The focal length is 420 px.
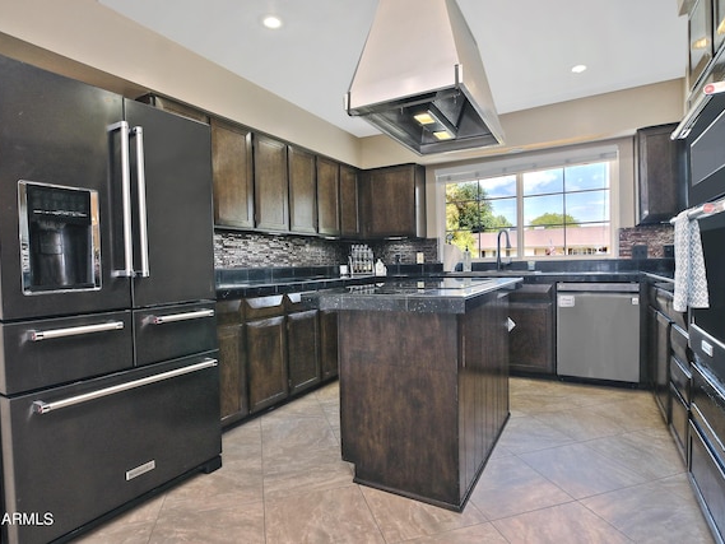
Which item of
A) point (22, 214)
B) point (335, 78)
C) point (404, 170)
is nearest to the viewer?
point (22, 214)

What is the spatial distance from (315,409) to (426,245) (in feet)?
8.50

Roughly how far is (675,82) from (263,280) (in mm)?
3913

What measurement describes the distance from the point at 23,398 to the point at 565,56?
3.72 meters

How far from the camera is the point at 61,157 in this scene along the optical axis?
168 cm

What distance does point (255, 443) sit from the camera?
102 inches

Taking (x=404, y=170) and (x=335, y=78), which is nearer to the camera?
(x=335, y=78)

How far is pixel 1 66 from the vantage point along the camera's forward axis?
59.4 inches

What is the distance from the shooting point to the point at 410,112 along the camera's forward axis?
7.64 feet

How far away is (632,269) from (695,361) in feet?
8.00

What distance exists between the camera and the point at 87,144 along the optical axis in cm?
176

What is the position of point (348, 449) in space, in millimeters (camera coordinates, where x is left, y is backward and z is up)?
(68, -2074, -869)

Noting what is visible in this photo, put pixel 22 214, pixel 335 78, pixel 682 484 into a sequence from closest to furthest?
1. pixel 22 214
2. pixel 682 484
3. pixel 335 78

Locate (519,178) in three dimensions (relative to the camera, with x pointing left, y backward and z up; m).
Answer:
(-1.68, -4.51, 1.00)

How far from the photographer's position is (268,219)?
357 cm

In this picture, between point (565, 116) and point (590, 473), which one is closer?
point (590, 473)

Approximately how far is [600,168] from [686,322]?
267cm

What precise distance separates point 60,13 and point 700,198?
3.12 m

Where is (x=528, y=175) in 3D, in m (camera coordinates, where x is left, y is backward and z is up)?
(-1.76, -4.47, 1.03)

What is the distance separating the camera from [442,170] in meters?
4.88

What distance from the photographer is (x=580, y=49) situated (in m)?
2.98

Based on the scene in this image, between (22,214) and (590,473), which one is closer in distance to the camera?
(22,214)

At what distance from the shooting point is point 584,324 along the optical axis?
11.6 ft
